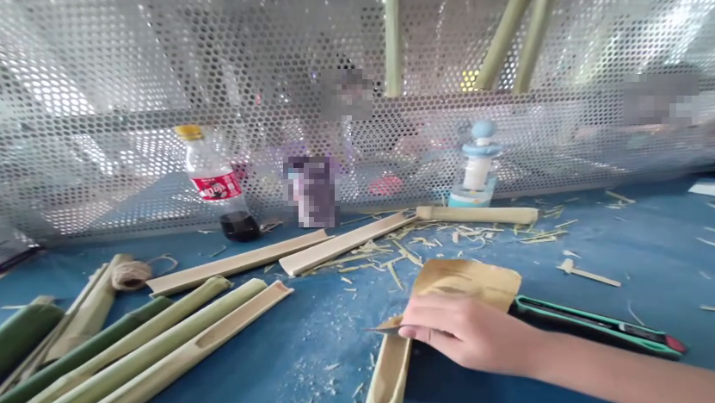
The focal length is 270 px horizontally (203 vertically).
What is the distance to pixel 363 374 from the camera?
0.215 metres

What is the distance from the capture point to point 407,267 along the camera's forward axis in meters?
0.381

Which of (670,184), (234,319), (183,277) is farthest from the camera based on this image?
(670,184)

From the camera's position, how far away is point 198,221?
0.557 meters

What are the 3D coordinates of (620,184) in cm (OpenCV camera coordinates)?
(62.4, -4.9, 65.4)

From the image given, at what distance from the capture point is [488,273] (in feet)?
0.972

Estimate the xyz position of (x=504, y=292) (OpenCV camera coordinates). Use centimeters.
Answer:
(16.5, 13.3, 27.7)

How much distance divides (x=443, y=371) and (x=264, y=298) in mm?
226

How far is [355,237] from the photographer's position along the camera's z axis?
1.440 ft

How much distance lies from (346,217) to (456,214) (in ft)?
0.694

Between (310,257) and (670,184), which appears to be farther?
(670,184)

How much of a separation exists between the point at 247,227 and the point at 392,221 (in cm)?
26.5

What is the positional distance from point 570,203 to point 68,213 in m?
1.009

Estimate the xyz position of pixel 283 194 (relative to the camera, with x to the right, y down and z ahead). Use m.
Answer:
(-0.138, -0.013, 0.526)

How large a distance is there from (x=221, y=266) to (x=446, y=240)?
35.6 cm

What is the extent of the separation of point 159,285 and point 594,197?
2.736 feet

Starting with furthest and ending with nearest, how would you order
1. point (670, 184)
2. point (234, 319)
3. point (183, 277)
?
1. point (670, 184)
2. point (183, 277)
3. point (234, 319)

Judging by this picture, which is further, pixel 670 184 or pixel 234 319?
pixel 670 184

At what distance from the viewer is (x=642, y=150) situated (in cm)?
90.0

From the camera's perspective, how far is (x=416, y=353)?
23.3cm

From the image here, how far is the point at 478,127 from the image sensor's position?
1.636 feet

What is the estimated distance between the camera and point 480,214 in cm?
48.9
